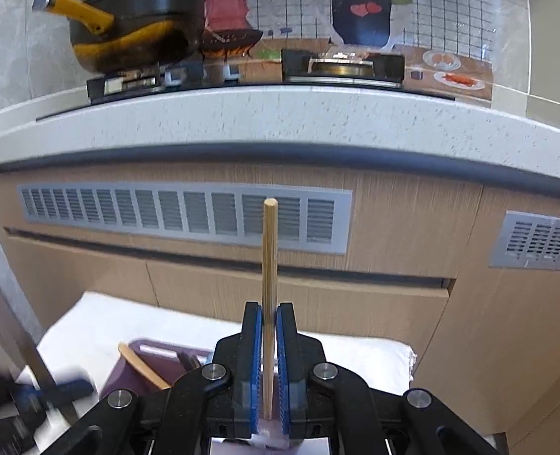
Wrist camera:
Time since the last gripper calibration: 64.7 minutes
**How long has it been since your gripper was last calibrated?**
It has been 64.7 minutes since the last gripper calibration.

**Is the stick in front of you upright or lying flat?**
Upright

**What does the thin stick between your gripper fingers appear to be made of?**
It appears to be made of wood.

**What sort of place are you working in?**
A kitchen area

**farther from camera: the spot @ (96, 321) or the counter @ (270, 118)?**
The spot @ (96, 321)

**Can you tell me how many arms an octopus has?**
Eight arms

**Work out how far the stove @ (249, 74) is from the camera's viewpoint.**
Approx. 77.1 cm

